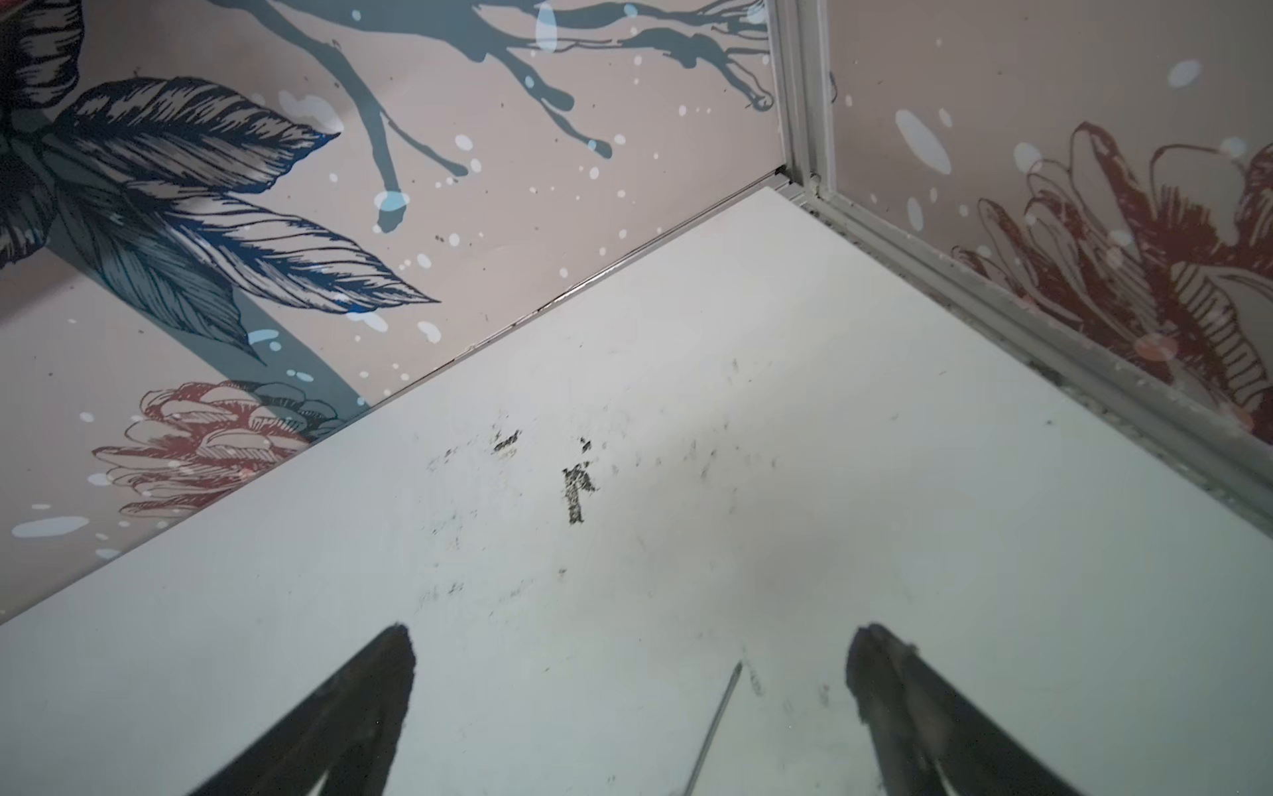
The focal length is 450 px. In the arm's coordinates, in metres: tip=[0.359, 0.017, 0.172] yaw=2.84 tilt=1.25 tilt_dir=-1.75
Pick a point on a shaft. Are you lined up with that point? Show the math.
Shaft: at (717, 717)
Where the gripper would land if it went straight down: (750, 751)
Offset right in the picture ~ -0.014 m
Offset up in the picture ~ 0.014 m
Picture right, in the arm's axes = (cos(yaw), sin(yaw)) = (cos(2.84), sin(2.84)) = (-0.955, 0.297)
Picture up, in the arm's axes = (-sin(yaw), cos(yaw)) = (-0.297, -0.955)
Move = offset right * picture right + offset up * picture up = -0.014 * (-0.955, 0.297) + 0.014 * (-0.297, -0.955) = (0.009, -0.018) m
Goal = tip + move = (0.359, 0.017) + (0.009, -0.018) = (0.368, -0.001) m
Distance to move = sqrt(0.009**2 + (-0.018)**2) = 0.02012 m
Lined up (within 0.02 m)? 0.02012 >= 0.02, so no
